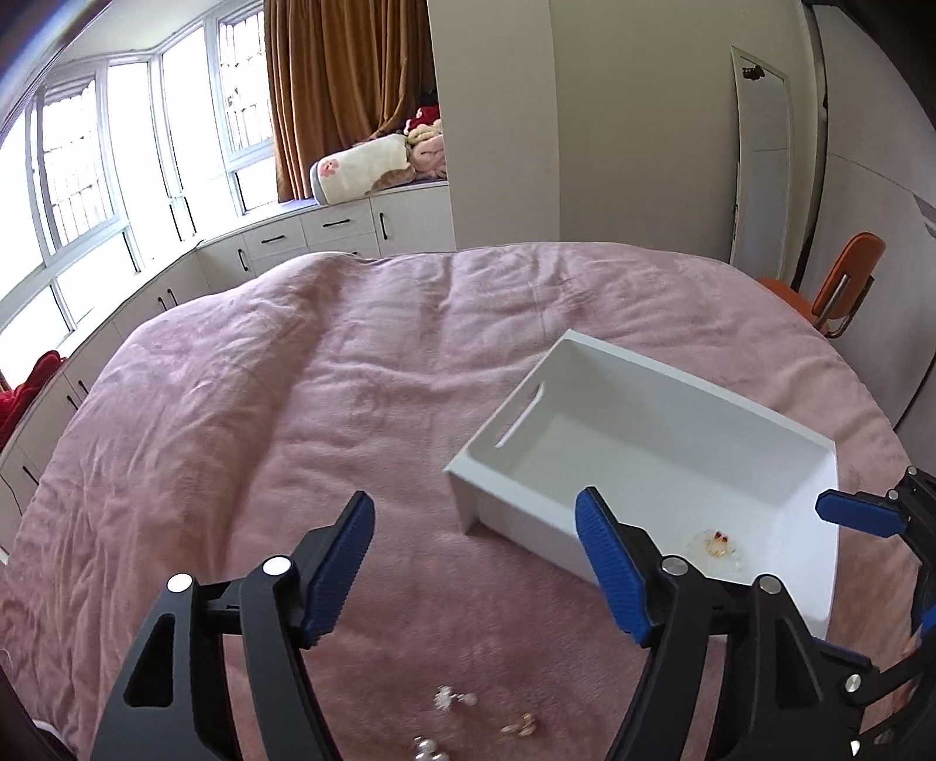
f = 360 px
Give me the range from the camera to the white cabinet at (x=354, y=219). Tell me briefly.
Depth: 140.5 cm.

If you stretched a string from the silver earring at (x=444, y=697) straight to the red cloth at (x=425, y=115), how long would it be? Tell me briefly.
About 185.6 cm.

